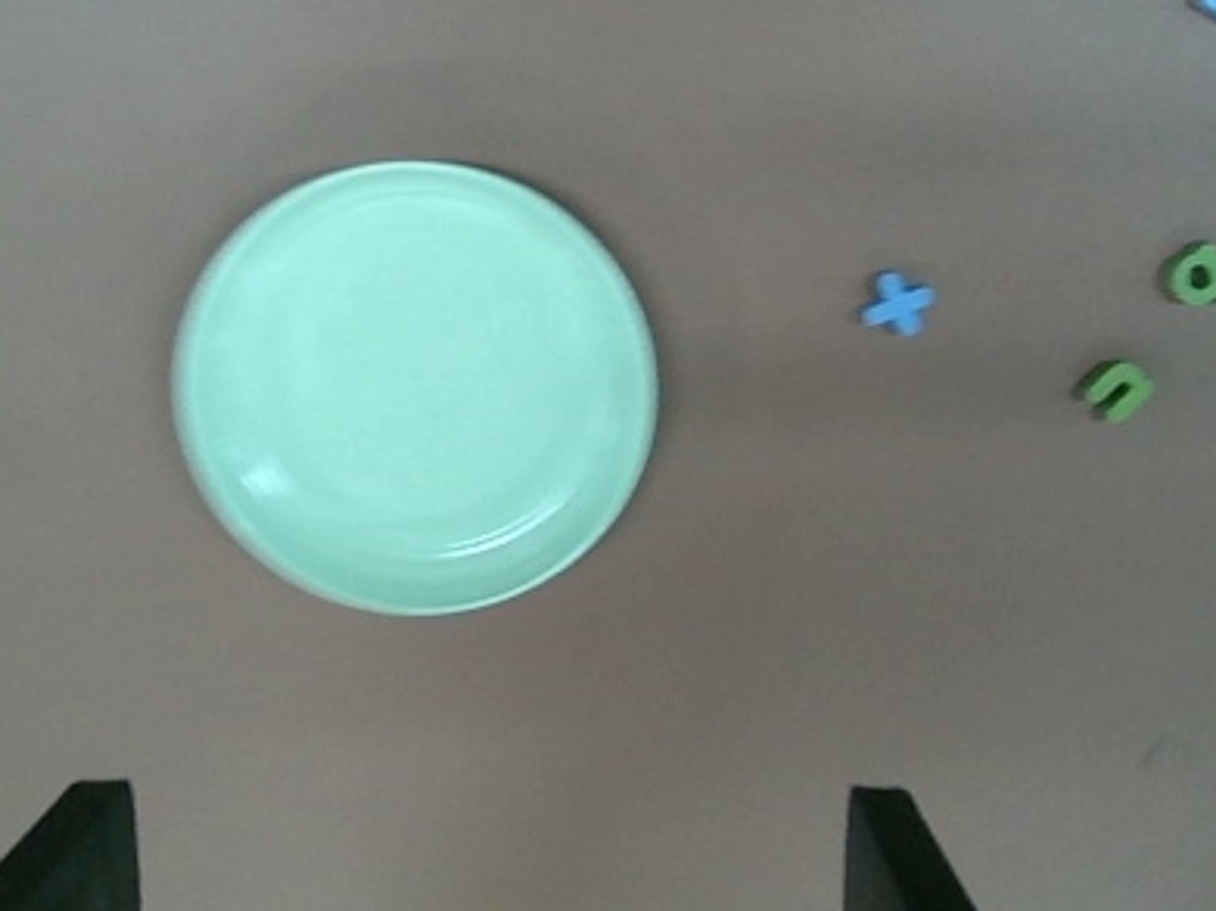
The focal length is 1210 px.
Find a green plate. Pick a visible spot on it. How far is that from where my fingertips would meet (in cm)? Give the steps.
Where the fingertips would meet: pixel (491, 854), depth ≈ 16.4 cm
Green plate: pixel (415, 387), depth ≈ 53.2 cm
Ahead = object depth − fingertip depth = 53.2 − 16.4 = 36.8 cm
Right of the fingertips ≈ -5.6 cm
Down from the fingertips ≈ -6.7 cm
Distance = √(ahead² + right² + down²) = √(36.8² + (-5.6)² + (-6.7)²) = 37.8 cm
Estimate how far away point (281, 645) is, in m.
0.571
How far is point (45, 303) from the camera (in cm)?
52.3
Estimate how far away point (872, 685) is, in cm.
58.5
